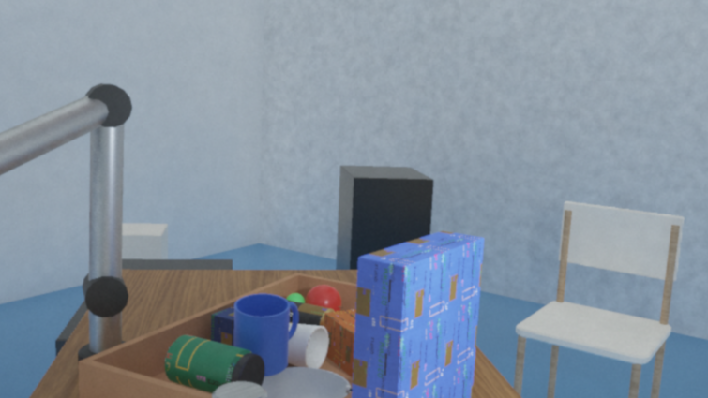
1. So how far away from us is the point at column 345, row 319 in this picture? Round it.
That's 50 in.
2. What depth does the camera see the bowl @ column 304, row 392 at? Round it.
Approximately 44 in.
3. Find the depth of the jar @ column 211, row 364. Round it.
About 40 in.
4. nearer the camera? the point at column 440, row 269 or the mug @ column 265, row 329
The point at column 440, row 269, by the look of it.
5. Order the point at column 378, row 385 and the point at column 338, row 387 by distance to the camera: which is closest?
The point at column 378, row 385, by the look of it.
